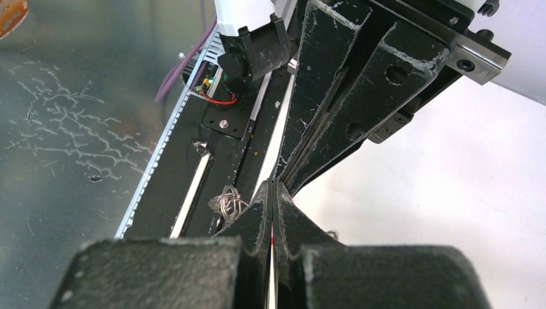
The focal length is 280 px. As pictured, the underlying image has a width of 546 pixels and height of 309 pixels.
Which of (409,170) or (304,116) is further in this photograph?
(409,170)

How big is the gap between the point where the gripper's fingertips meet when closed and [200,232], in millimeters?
296

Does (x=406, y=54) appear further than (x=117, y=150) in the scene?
No

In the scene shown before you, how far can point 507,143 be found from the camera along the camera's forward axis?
1.948 ft

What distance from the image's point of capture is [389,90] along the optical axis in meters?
0.101

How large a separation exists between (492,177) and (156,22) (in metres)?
0.714

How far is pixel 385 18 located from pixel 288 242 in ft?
0.264

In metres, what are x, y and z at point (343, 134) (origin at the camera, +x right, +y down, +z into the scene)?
(0.031, -0.009, 0.125)

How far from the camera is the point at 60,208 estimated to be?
370 mm

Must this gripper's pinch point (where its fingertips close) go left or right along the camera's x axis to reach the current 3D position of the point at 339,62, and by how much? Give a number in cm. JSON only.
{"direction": "right", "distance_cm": 2.6}

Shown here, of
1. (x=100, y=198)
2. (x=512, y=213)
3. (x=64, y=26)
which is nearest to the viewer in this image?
(x=100, y=198)

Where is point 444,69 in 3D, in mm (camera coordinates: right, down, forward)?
(71, -36, 116)

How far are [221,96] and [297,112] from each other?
35.7cm

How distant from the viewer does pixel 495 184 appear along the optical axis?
55.5cm

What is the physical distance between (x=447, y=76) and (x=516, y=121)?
68.9cm

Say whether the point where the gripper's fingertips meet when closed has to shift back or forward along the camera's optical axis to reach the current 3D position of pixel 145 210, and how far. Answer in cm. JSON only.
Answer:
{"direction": "forward", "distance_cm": 24.3}

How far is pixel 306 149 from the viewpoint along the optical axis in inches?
5.51

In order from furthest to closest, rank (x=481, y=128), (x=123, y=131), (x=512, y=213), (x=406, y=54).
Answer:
(x=481, y=128)
(x=512, y=213)
(x=123, y=131)
(x=406, y=54)

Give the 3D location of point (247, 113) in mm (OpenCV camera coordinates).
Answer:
(-47, -69, 467)

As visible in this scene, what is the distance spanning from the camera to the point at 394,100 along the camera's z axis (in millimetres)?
103

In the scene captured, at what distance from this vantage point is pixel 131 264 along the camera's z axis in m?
0.031

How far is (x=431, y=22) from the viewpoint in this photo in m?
0.090

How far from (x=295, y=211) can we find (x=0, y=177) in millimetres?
458

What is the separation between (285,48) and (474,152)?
1.516 feet

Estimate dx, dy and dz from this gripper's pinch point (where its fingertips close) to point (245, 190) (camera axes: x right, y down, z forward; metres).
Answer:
(-0.046, 0.040, 0.295)

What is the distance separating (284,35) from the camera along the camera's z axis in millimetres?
369

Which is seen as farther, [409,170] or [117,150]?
[409,170]
